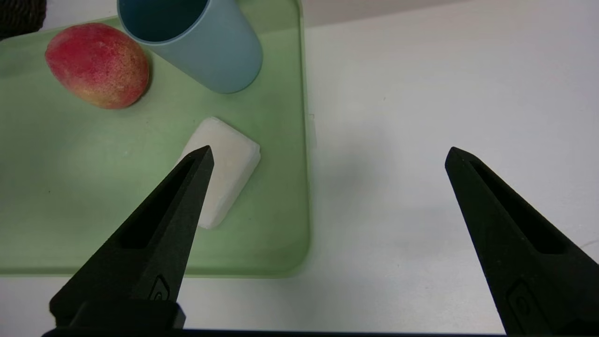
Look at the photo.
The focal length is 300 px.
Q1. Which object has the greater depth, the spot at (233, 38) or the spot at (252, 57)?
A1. the spot at (252, 57)

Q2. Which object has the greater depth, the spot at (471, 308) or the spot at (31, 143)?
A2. the spot at (31, 143)

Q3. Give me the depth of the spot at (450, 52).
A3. 25.7 cm

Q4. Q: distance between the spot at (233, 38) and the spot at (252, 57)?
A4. 3.8 cm

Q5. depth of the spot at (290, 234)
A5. 26.4 cm

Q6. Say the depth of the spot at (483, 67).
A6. 25.0 cm

